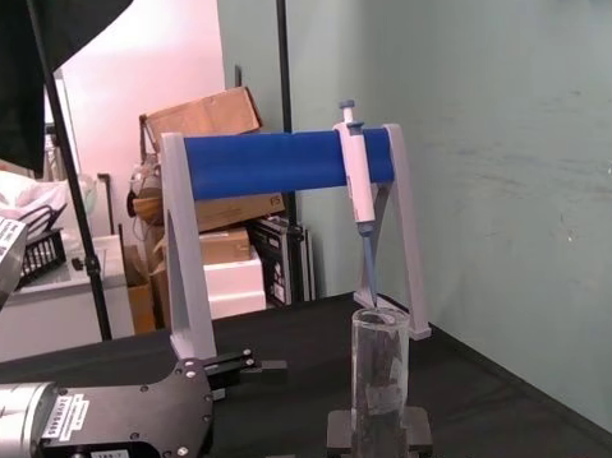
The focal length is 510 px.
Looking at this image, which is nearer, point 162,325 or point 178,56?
point 162,325

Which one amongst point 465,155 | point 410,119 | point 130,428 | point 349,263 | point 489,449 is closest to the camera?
point 130,428

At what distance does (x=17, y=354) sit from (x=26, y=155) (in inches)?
17.18

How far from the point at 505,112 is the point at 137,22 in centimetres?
208.8

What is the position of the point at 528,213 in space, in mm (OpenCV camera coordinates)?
(391, -27, 858)

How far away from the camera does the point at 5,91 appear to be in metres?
1.007

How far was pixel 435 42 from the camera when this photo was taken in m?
1.030

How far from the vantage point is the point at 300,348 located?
65.0 cm

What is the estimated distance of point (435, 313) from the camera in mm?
1168

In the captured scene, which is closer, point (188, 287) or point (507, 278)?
point (188, 287)

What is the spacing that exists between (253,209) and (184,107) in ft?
1.378

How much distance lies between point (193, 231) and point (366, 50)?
3.048 feet

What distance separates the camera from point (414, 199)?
1.176 metres

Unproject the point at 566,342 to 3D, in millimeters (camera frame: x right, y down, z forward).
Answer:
(445, 194, 816)

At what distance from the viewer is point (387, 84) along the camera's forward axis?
1216mm

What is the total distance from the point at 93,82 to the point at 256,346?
217.0 centimetres

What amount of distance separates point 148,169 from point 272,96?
55.5cm

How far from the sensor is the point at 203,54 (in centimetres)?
257.1

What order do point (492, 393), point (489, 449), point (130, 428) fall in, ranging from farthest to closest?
point (492, 393) > point (489, 449) > point (130, 428)

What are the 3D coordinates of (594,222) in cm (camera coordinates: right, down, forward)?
(44.3, -1.0, 73.6)

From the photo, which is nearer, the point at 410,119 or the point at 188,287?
the point at 188,287

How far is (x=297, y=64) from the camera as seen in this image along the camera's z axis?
5.600ft

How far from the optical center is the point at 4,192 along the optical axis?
131.2 centimetres
